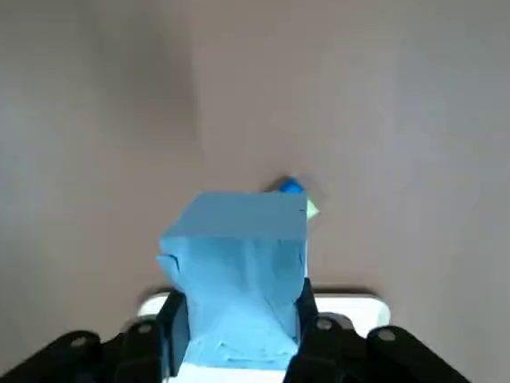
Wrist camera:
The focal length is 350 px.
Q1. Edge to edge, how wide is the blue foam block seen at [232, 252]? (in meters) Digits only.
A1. 0.050

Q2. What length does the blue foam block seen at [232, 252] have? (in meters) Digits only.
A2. 0.074

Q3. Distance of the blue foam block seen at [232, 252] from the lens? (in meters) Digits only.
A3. 0.128

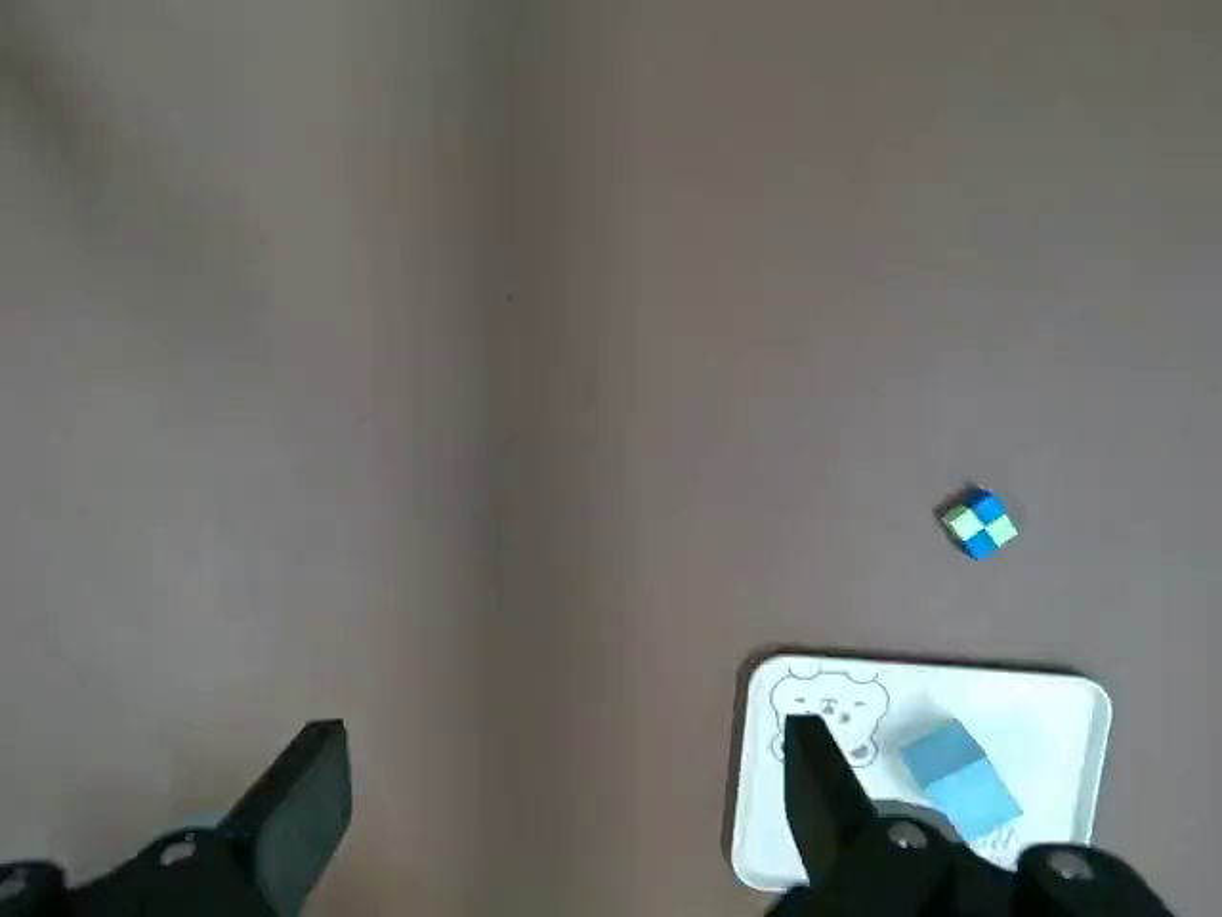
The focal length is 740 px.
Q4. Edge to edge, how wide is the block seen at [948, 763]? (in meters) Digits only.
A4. 0.055

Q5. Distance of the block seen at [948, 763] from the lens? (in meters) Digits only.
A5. 0.589

